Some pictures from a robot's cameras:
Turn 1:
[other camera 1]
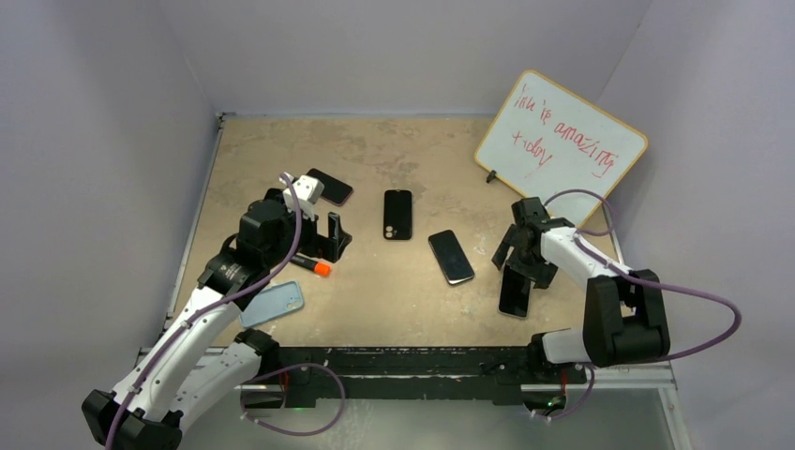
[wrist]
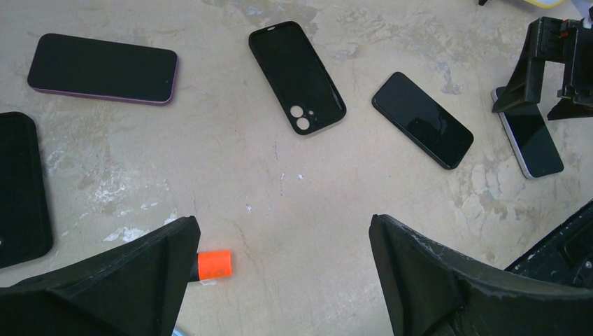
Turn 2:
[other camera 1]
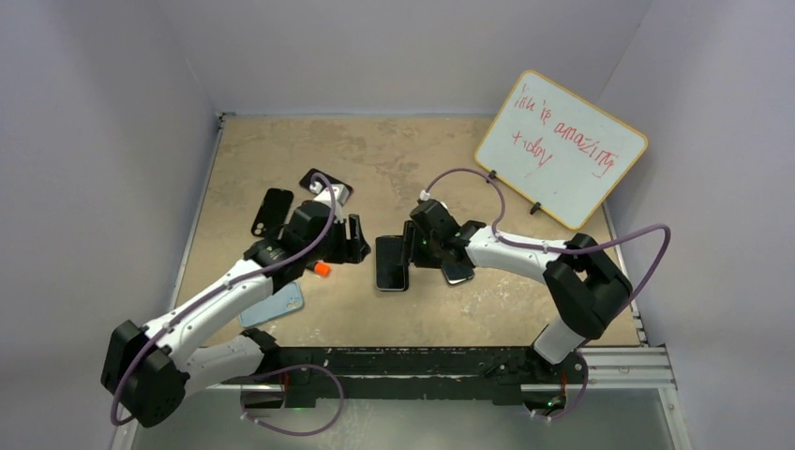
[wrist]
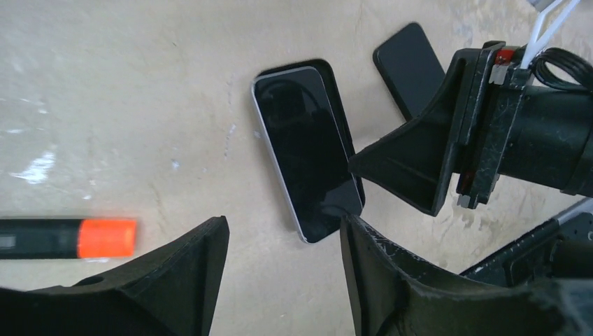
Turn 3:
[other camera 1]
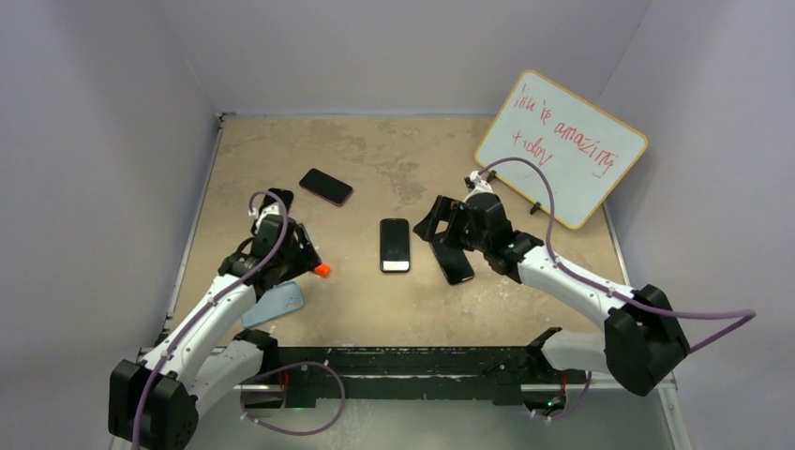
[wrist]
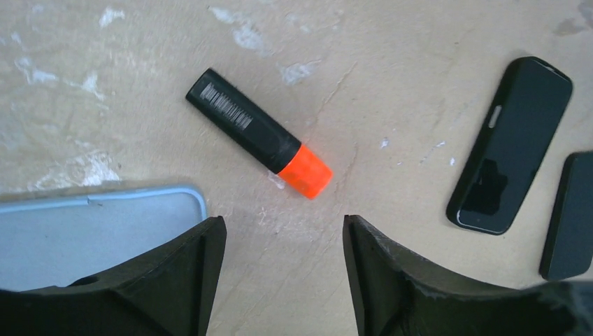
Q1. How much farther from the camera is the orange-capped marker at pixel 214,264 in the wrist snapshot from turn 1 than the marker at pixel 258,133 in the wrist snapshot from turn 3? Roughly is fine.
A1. 12cm

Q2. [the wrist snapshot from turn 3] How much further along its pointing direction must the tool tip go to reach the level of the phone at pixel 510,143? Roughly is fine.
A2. Around 11cm

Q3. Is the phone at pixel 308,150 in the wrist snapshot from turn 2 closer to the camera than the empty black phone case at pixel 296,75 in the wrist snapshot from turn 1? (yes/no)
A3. Yes

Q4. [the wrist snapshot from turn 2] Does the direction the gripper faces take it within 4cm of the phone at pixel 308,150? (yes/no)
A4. No

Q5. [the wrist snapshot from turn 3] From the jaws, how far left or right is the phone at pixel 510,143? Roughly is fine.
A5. 19cm to the right

